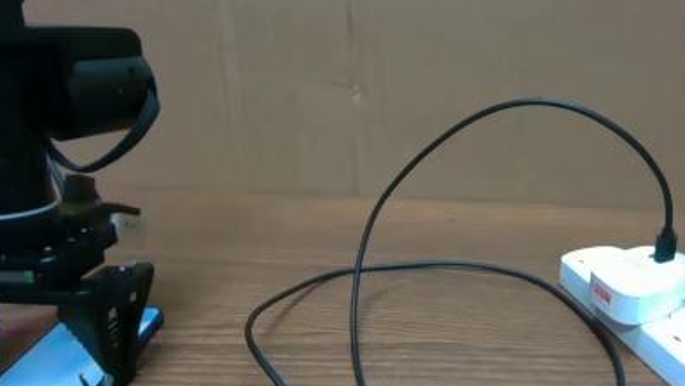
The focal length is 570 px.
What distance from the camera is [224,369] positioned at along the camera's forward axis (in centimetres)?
39.1

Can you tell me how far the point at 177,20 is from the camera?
64.3cm

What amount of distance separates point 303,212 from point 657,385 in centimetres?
39.0

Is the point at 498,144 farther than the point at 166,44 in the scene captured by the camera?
No

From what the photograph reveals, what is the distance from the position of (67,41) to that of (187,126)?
359 mm

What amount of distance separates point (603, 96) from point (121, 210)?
0.443 meters

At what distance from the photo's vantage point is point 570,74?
54.1 cm

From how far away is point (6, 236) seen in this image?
1.107ft

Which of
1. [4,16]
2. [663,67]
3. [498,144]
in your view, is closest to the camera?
[4,16]

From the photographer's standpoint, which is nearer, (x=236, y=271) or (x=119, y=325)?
(x=119, y=325)

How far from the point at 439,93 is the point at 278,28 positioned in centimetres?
18.1

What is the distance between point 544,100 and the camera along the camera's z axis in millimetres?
553

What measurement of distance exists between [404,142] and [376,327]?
25.5cm

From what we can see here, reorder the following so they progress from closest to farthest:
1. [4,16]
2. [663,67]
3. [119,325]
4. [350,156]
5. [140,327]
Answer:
[4,16] → [119,325] → [140,327] → [663,67] → [350,156]

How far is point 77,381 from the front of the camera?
1.245 ft

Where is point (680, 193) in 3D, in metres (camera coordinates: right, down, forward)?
(0.348, -0.001, 0.547)

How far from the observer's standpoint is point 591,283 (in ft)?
1.235

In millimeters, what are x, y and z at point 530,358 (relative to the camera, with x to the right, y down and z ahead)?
(127, 113, 367)

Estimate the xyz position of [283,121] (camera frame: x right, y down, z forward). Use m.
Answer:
(-0.063, -0.079, 0.649)

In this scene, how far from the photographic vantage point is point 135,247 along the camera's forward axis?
577 millimetres

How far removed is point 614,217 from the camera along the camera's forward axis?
21.74 inches

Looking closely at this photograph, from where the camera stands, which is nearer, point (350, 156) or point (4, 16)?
point (4, 16)

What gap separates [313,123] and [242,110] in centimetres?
8.4
